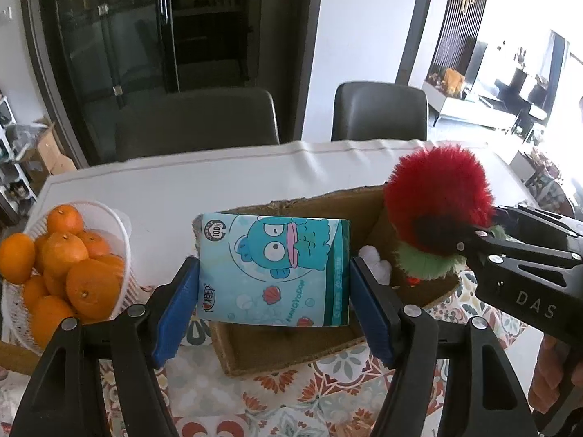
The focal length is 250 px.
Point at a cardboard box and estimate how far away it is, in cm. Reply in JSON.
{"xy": [247, 349], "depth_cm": 27.3}
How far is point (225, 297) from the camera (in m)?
0.102
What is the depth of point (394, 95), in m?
0.641
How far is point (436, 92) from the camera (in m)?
2.041
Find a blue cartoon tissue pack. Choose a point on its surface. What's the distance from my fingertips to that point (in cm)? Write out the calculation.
Where the fingertips would meet: pixel (273, 262), depth ≈ 13.1 cm
Blue cartoon tissue pack: pixel (279, 272), depth ≈ 10.5 cm
Ahead = object depth - fingertip depth = 10.5 - 13.1 = -2.6 cm
Right of the fingertips ≈ 0.3 cm
Down from the fingertips ≈ -0.2 cm
Straight-line distance = √(ahead² + right² + down²) = √((-2.6)² + 0.3² + (-0.2)²) = 2.6 cm
